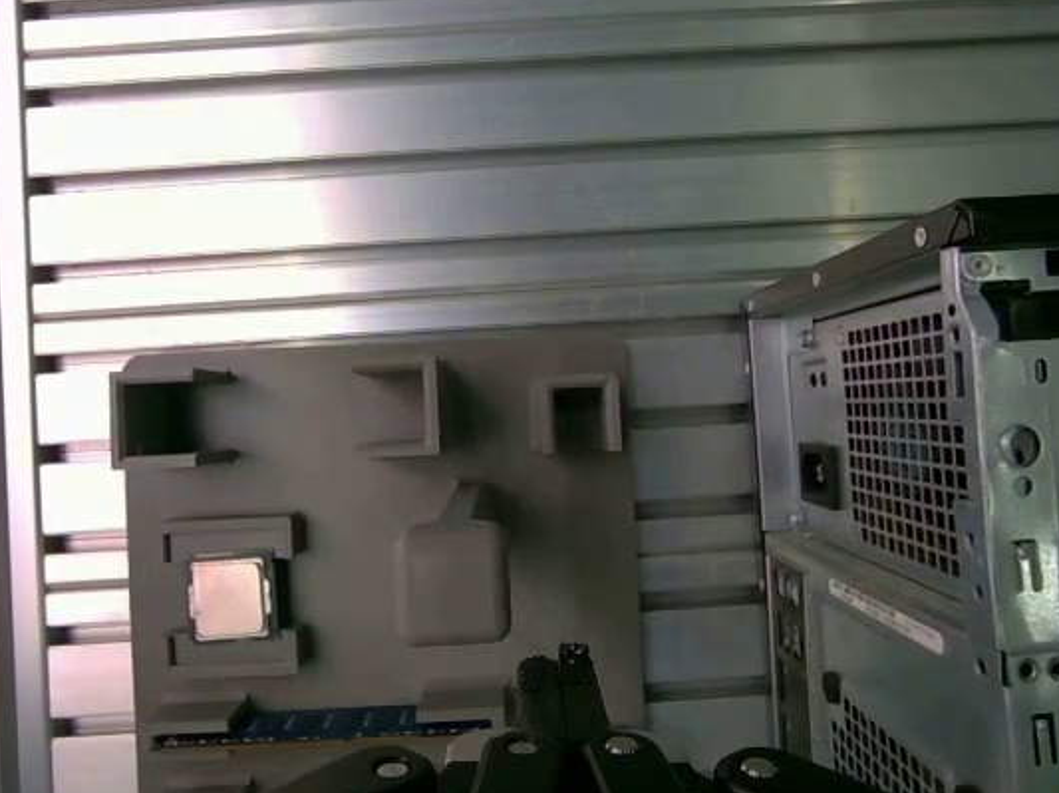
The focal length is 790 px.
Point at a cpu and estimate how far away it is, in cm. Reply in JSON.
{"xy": [231, 599], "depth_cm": 32.4}
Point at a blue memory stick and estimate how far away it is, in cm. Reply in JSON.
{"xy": [354, 722], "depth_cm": 32.1}
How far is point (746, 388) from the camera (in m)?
0.35
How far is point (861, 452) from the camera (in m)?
0.27
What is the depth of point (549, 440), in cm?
30.1
